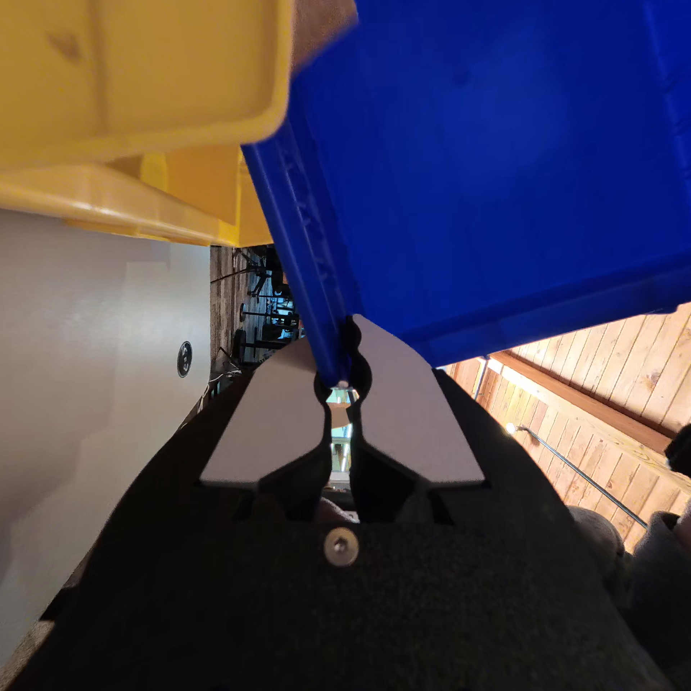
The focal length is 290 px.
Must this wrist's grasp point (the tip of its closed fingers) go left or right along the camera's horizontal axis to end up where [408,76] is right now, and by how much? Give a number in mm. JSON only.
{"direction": "right", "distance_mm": 37}

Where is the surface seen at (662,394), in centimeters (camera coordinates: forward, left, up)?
(215.5, -235.9, -36.5)

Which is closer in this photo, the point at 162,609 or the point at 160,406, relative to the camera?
the point at 162,609

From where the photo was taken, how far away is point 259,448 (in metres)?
0.070

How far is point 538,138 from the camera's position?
0.159m

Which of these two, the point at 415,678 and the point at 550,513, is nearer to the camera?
the point at 415,678

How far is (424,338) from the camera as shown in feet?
0.483

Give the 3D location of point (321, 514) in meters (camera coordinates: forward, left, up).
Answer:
(0.211, 0.017, -0.123)

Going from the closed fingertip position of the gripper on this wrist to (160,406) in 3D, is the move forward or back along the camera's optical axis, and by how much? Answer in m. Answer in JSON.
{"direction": "forward", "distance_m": 0.092}

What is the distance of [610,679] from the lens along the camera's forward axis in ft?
0.121

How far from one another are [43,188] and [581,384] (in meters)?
3.582

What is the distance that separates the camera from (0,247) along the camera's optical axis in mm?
104

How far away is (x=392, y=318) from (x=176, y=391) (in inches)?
8.30

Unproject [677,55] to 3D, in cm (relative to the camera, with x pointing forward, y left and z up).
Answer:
(13.8, -15.8, 13.8)

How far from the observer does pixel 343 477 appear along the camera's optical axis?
372.1 centimetres

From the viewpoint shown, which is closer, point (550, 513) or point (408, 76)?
point (550, 513)

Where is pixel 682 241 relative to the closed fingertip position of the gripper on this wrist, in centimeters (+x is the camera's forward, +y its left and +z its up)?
(1.1, -18.0, 4.6)

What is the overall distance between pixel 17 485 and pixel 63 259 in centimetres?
9.7

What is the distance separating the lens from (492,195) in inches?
6.55

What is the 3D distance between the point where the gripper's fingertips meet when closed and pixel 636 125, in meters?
0.184

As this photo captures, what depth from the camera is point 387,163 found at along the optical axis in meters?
0.172

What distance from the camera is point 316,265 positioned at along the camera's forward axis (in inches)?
4.35

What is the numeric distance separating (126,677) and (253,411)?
0.049 m

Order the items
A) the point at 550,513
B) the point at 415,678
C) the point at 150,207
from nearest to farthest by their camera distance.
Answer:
the point at 415,678, the point at 550,513, the point at 150,207

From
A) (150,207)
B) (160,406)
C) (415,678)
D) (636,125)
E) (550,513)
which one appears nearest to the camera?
(415,678)

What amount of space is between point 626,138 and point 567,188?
34 mm

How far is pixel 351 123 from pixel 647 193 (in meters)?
0.165
